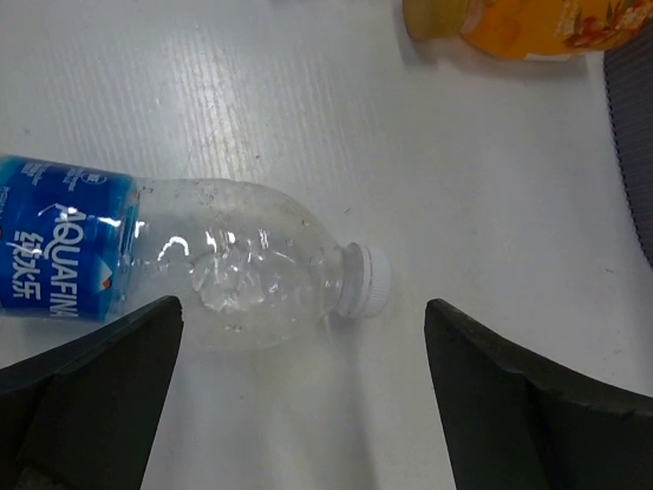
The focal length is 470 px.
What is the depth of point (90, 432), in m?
0.092
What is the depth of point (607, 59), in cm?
27.4
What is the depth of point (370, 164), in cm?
23.9
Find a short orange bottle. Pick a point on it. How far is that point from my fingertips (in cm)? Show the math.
Where the fingertips would meet: pixel (300, 308), depth ~ 14.9 cm
Short orange bottle: pixel (516, 13), depth ~ 21.8 cm
Forward = object depth - fingertip depth = 21.8 - 14.9 = 6.9 cm
Right of the fingertips ~ 10.0 cm
Down from the fingertips ~ -13.1 cm
Distance = sqrt(forward**2 + right**2 + down**2) = sqrt(6.9**2 + 10.0**2 + (-13.1)**2) = 17.9 cm
